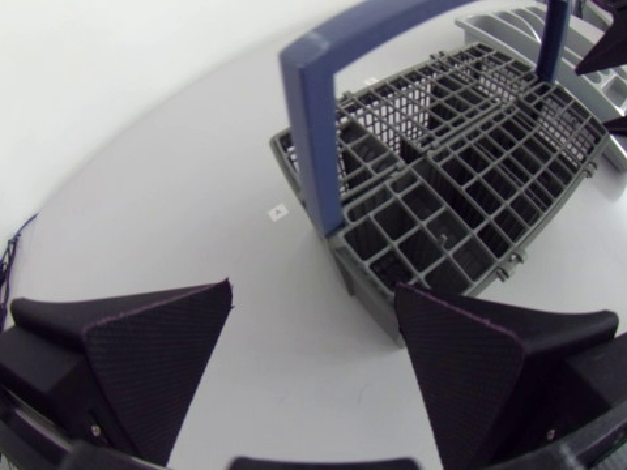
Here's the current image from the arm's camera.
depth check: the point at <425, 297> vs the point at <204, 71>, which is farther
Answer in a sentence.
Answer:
Of the pair the point at <425, 297> and the point at <204, 71>, the one farther out is the point at <204, 71>.
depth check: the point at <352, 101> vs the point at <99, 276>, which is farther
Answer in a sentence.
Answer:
Of the pair the point at <352, 101> and the point at <99, 276>, the one farther out is the point at <99, 276>.
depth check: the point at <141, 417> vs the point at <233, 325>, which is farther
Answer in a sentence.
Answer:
Of the pair the point at <141, 417> and the point at <233, 325>, the one farther out is the point at <233, 325>.
